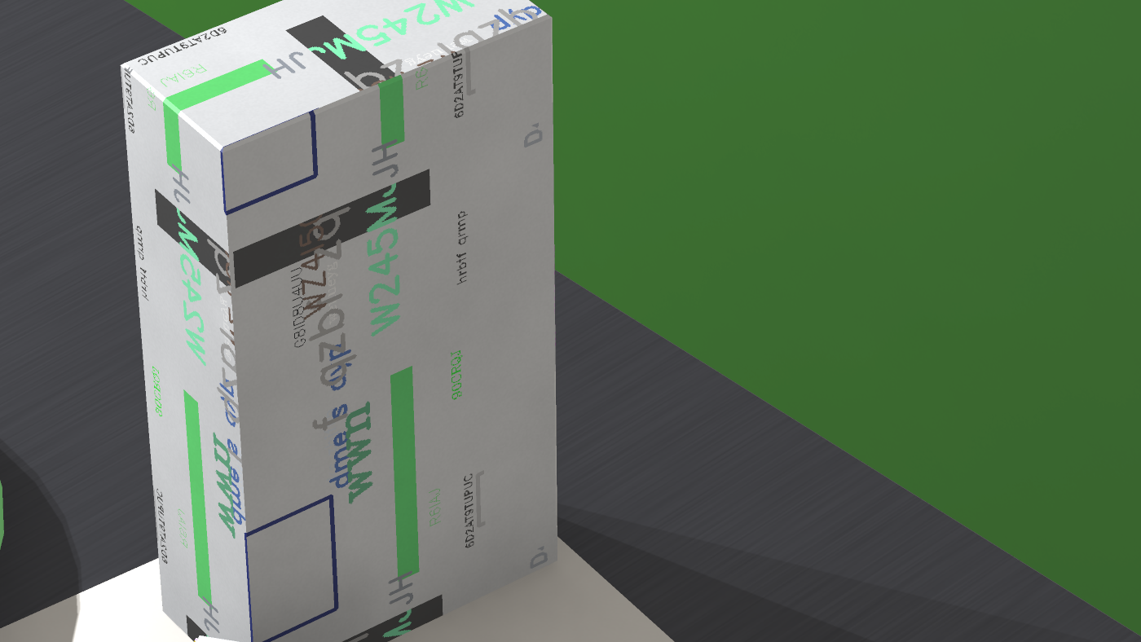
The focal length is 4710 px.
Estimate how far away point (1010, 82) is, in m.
1.30
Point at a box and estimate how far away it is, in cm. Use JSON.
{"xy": [347, 313], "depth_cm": 112.0}
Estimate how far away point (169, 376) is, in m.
1.14
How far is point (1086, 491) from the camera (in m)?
1.35
